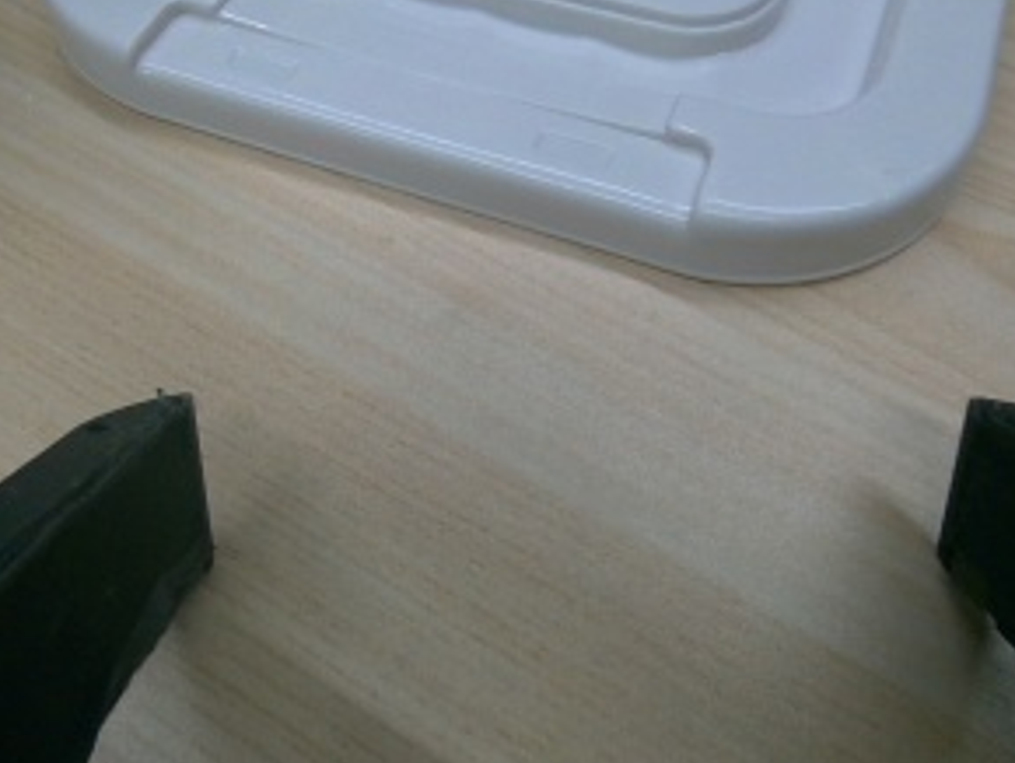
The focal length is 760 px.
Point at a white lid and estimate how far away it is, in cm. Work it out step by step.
Position in the image: (537, 71)
Edge pixels: (159, 117), (981, 117)
Span in pixels = 981 - 159 = 822 px
Real span: about 13.2 cm
Depth = focal length * real span / span in pixels = 760 * 13.2 / 822 = 12.2 cm
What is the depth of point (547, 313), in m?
0.11
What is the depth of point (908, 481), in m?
0.10
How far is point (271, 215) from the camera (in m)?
0.12
